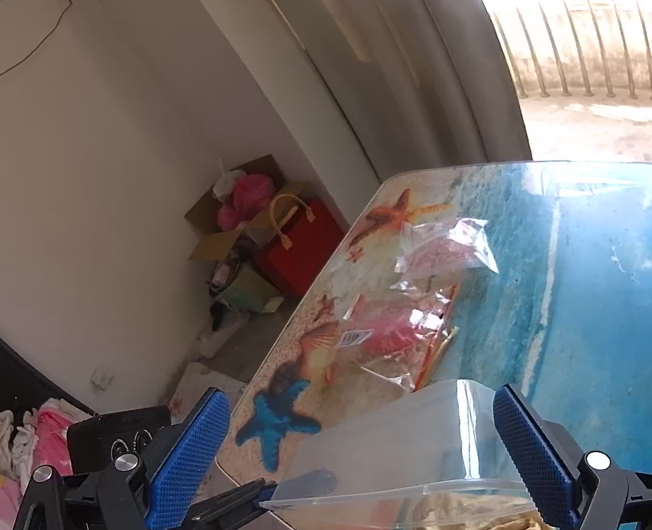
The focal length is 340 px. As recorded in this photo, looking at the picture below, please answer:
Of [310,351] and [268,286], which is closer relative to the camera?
[310,351]

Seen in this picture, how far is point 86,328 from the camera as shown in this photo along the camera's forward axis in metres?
1.105

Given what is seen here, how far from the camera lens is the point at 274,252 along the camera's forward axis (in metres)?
1.214

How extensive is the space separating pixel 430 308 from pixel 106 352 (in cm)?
136.0

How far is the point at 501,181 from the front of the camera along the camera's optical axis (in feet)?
1.410

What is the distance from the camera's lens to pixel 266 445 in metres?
0.325

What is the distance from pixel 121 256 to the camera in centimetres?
120.7

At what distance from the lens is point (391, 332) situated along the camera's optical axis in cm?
33.6

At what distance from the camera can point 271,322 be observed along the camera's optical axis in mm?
1323

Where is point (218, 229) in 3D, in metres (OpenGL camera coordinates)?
(-0.472, 0.162, -1.437)

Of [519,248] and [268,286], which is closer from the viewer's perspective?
[519,248]

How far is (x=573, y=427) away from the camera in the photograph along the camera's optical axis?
17.9cm

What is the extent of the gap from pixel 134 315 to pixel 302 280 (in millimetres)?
740

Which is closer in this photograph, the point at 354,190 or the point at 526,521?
the point at 526,521

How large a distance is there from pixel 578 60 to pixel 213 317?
2389mm

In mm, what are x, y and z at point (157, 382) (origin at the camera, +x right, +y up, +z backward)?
(-779, -503, -1333)

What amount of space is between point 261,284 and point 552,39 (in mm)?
2031

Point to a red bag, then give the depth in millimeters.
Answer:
(298, 240), 1276 millimeters

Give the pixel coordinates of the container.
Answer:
(407,454)
